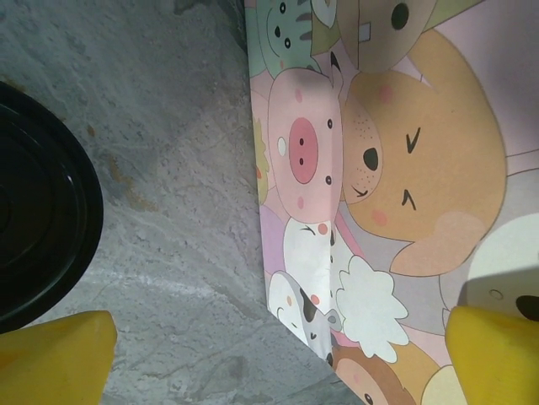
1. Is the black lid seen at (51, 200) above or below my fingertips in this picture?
Above.
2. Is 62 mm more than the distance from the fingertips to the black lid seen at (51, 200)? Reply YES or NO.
NO.
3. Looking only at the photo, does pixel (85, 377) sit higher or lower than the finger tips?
Lower.
